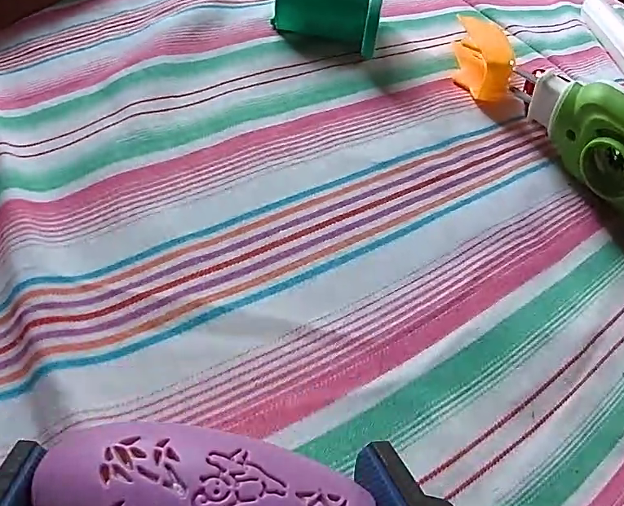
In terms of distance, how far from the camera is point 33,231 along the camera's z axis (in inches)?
5.97

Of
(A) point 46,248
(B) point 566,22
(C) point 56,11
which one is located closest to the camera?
(A) point 46,248

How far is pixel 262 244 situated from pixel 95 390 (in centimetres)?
7.2

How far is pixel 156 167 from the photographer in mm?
182

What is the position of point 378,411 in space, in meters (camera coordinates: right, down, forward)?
(0.020, 0.043, 0.133)

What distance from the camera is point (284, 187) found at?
18.4cm

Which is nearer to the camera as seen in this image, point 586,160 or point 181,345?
point 181,345

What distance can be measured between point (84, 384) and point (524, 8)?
1.378 feet

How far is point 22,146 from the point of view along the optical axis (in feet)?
0.595

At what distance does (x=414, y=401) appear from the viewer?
0.136 m

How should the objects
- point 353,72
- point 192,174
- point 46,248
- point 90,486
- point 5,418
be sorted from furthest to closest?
point 353,72 > point 192,174 > point 46,248 > point 5,418 > point 90,486

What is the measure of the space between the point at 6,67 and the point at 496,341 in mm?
264

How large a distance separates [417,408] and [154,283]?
8.7 cm

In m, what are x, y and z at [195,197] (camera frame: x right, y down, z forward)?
(-0.041, -0.020, 0.175)

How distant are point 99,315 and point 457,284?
0.381ft

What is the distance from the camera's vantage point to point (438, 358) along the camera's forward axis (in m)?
0.147

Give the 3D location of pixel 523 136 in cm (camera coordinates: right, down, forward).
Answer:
(10.9, -6.0, 23.4)

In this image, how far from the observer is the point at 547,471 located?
0.416 feet

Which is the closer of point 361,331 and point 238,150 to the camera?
point 361,331

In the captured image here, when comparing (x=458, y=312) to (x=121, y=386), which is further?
(x=458, y=312)

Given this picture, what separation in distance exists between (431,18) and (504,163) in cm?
14.7

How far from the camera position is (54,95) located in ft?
0.681

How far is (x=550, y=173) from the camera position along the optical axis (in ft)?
0.714
